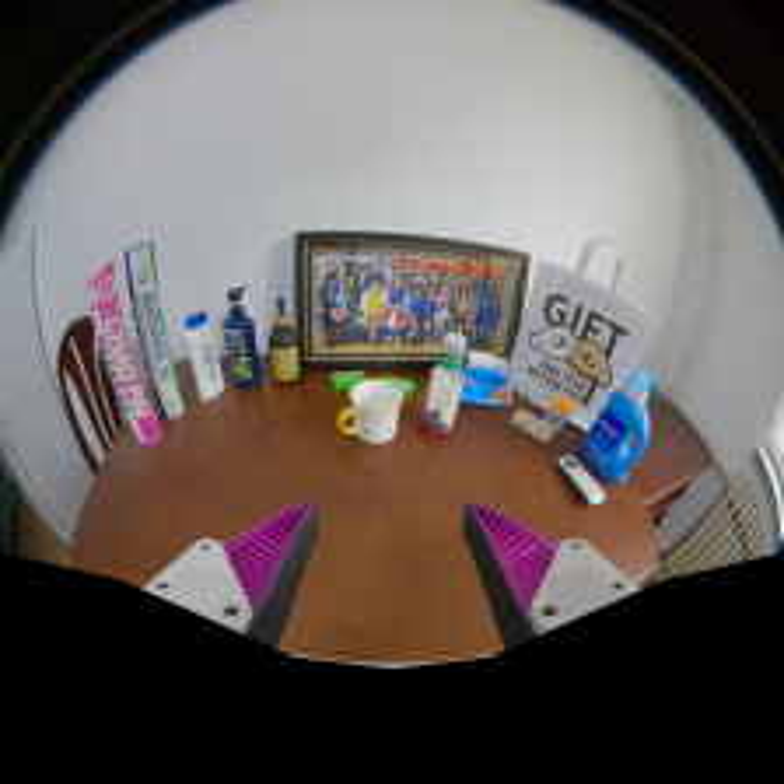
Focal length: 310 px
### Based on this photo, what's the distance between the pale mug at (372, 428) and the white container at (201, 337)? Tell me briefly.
roughly 412mm

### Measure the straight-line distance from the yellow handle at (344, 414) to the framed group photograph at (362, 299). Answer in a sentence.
The distance is about 320mm.

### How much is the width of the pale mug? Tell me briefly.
Roughly 89mm.

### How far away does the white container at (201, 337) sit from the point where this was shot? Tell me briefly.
549mm.

